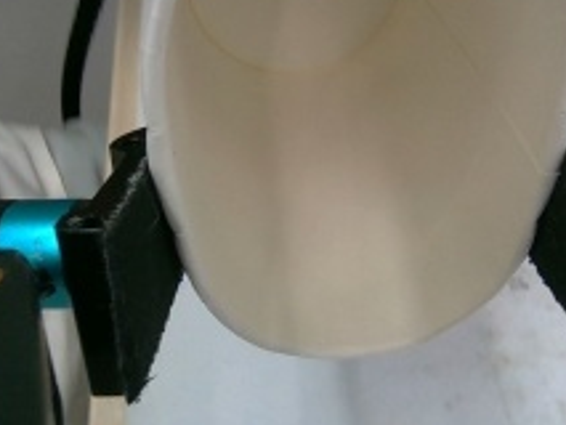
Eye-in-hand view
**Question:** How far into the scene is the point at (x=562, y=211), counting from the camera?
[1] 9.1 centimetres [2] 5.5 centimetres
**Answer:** [1]

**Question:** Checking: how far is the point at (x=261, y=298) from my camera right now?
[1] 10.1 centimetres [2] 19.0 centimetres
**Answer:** [1]

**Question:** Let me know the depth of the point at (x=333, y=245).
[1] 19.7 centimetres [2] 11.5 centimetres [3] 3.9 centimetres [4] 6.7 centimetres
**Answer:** [2]

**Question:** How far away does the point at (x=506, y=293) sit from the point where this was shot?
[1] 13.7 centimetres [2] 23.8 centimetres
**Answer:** [2]

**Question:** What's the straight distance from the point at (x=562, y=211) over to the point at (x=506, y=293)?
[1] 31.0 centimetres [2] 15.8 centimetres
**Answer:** [2]

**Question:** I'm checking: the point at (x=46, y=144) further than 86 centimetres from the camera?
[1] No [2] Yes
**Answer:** [1]

